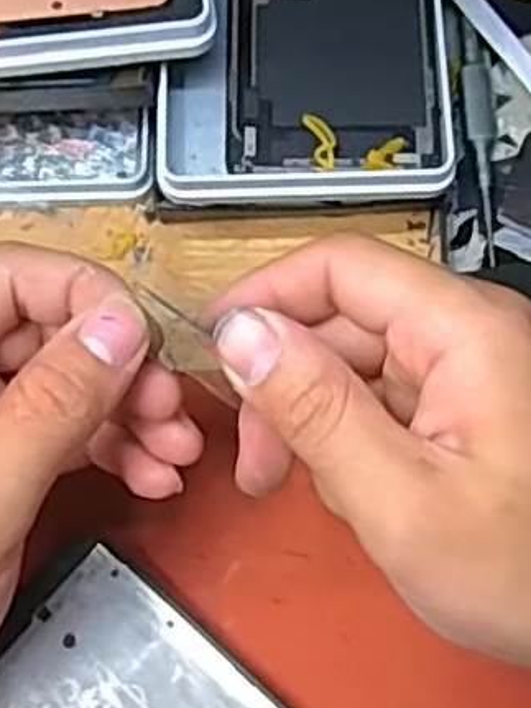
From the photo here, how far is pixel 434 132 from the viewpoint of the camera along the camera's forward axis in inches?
13.47

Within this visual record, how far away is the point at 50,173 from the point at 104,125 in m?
0.027

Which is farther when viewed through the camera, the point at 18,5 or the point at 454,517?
the point at 18,5

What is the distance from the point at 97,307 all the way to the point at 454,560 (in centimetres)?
10.7

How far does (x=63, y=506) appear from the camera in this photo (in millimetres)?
330

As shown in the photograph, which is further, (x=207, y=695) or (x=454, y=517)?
(x=207, y=695)

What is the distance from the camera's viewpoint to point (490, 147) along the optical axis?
1.201ft

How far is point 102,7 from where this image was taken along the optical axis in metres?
0.316

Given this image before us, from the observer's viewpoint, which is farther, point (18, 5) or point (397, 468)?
point (18, 5)

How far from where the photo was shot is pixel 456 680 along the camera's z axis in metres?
0.316

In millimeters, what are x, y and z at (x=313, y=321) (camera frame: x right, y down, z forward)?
(13, -9, 260)

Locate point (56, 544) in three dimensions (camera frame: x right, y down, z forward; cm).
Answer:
(-6.7, 6.0, 32.7)

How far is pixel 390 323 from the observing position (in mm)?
243

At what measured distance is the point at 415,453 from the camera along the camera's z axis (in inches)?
9.01

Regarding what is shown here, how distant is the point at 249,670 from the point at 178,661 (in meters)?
0.022

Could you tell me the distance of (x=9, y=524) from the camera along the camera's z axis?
0.230 metres

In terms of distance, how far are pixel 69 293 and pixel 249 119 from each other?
0.387 feet

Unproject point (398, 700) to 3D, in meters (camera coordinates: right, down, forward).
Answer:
(0.042, 0.107, 0.315)

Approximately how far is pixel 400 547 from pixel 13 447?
0.090 meters

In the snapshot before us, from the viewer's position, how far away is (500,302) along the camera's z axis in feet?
0.765

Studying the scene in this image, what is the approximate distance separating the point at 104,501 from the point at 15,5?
162 millimetres
